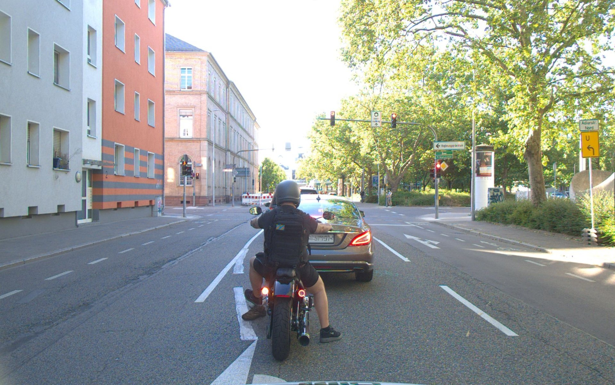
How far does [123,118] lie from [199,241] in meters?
10.8

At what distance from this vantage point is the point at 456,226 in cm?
2334

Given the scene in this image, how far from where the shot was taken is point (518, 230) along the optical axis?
1981 centimetres

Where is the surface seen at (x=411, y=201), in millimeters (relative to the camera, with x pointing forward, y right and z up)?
(53216, 10164, -1239)

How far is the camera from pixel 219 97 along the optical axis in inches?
2228

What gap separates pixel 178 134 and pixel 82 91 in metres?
28.7

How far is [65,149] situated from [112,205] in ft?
15.2

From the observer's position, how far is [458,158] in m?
59.2

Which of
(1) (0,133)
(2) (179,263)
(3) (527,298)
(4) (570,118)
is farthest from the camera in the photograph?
(4) (570,118)

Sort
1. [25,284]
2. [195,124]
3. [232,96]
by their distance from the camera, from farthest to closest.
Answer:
[232,96] → [195,124] → [25,284]

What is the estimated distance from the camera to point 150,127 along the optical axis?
28.5 meters

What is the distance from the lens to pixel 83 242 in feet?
49.5

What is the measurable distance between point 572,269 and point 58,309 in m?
9.60

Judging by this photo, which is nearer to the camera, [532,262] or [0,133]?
[532,262]

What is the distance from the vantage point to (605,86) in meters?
22.6

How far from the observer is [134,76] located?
25809 millimetres

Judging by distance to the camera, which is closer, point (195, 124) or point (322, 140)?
point (195, 124)

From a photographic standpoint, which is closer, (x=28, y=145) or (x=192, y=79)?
(x=28, y=145)

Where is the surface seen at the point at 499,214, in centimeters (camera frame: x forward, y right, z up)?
(2334, 846, -109)

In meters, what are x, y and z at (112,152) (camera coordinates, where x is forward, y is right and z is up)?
(22.83, -8.83, 1.54)

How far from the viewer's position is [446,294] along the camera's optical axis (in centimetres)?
781

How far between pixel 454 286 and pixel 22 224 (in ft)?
43.9

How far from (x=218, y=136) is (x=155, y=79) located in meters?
25.5
